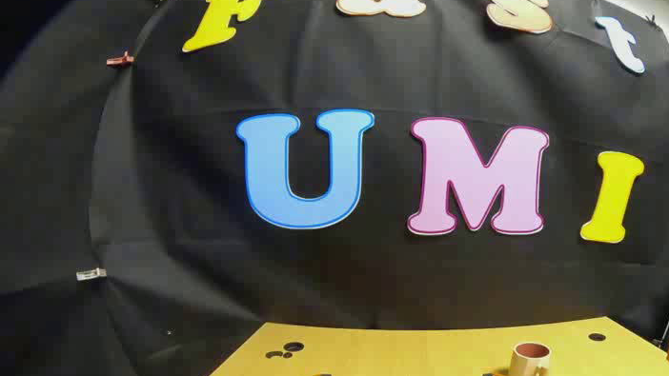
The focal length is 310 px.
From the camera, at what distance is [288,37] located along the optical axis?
0.749 m

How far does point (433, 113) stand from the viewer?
0.689 meters

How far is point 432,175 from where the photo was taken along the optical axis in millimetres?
684

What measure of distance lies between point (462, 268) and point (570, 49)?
0.800 meters

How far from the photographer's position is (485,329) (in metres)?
0.675

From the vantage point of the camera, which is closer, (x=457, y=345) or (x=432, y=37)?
(x=457, y=345)

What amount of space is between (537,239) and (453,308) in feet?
1.010

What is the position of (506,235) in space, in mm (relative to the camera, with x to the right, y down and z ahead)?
(422, 124, 657)

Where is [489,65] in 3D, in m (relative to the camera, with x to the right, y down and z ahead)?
(0.361, -0.379, 0.654)

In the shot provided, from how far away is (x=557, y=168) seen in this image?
632 millimetres

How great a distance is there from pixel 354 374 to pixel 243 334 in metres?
0.383

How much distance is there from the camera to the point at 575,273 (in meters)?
0.618

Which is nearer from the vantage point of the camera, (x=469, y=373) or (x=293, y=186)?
(x=469, y=373)

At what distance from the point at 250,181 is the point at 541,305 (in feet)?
2.854

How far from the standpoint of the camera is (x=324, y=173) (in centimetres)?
72.1

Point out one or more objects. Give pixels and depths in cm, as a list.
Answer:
- desk (374, 361): 58.1 cm

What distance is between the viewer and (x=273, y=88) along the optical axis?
750mm
